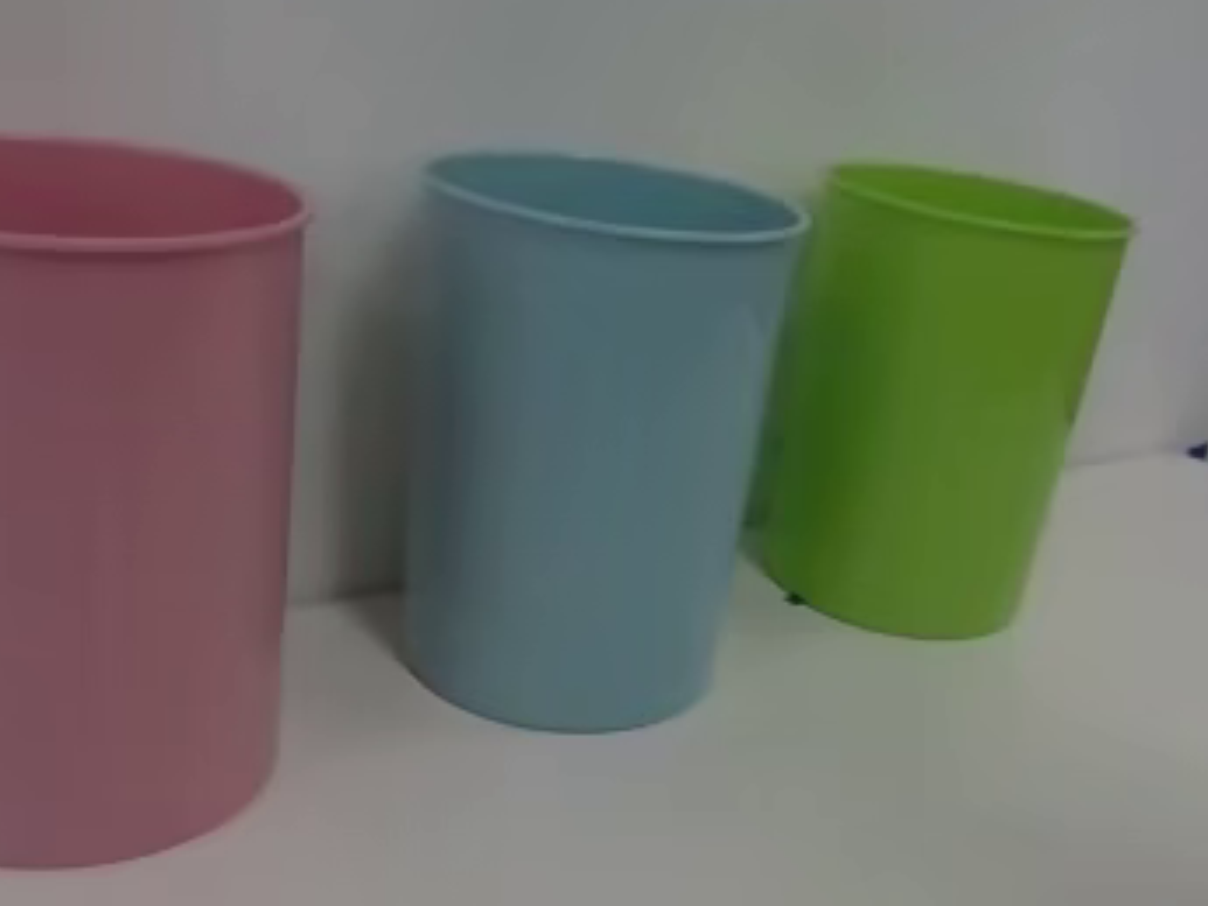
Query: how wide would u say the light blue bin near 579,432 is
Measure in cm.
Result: 15.0 centimeters
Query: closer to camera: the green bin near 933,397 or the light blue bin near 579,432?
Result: The light blue bin
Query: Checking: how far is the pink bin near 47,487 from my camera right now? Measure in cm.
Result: 42.2 centimeters
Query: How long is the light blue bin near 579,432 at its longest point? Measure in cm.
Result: 26.7 centimeters
